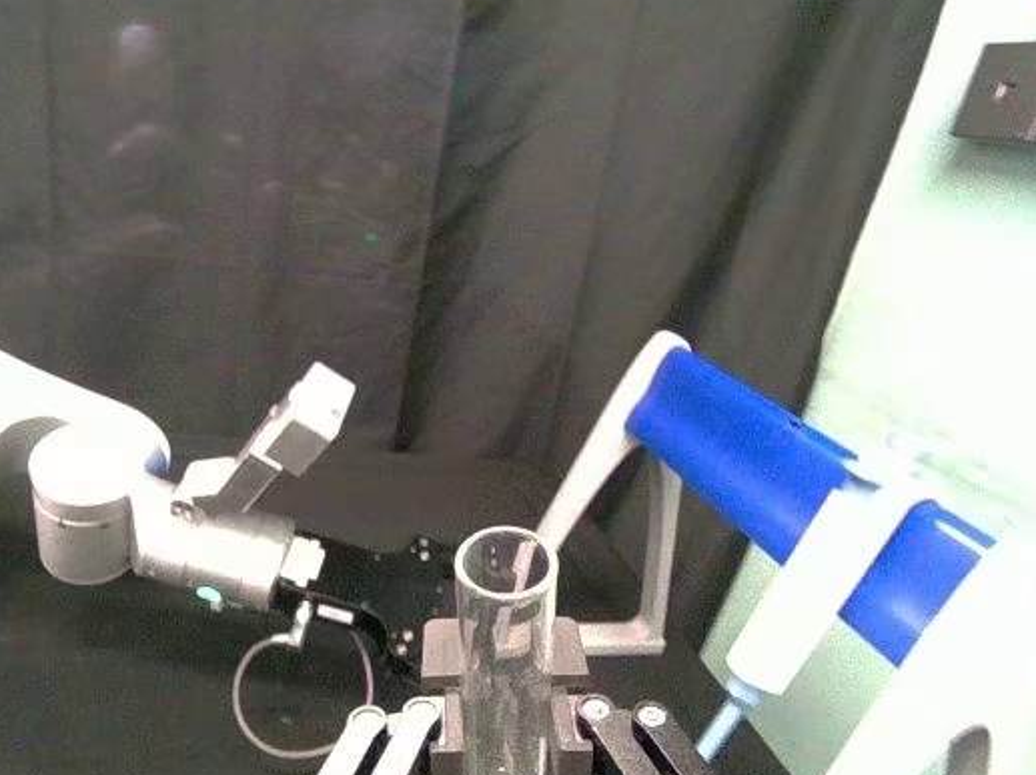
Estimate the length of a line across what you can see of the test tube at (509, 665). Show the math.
Real size ≈ 1.8 cm
Endpoints: (463, 665), (550, 665)
Size in the image = 550 − 463 = 87 px
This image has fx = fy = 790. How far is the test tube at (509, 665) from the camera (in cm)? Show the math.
Distance from the camera = focal length × real size ÷ size in the image = 790 × 1.8 ÷ 87 = 16.3 cm
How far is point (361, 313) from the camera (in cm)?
86.8
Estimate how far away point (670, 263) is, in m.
0.910
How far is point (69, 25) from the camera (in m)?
0.727
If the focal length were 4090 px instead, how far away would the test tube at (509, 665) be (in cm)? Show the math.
Distance from the camera = focal length × real size ÷ size in the image = 4090 × 1.8 ÷ 87 = 84.6 cm
